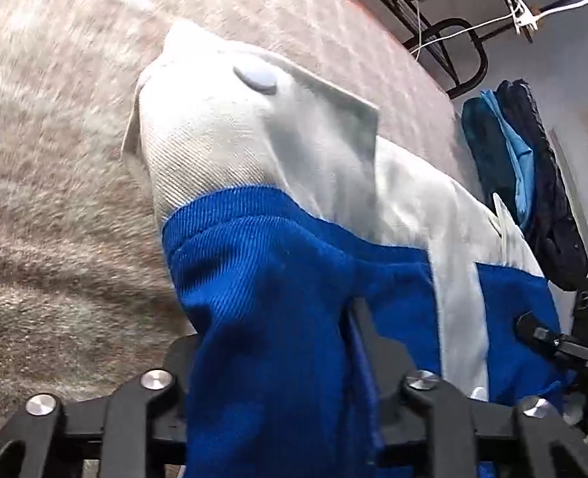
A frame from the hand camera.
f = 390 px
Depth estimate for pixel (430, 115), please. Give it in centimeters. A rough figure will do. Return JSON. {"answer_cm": 44}
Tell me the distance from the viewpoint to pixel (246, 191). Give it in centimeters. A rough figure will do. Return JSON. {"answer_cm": 10}
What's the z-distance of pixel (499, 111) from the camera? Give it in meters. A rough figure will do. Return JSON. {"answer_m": 0.53}
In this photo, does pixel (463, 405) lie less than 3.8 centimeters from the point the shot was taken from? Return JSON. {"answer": false}
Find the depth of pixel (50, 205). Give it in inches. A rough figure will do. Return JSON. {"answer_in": 5}
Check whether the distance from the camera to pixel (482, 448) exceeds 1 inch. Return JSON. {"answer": true}
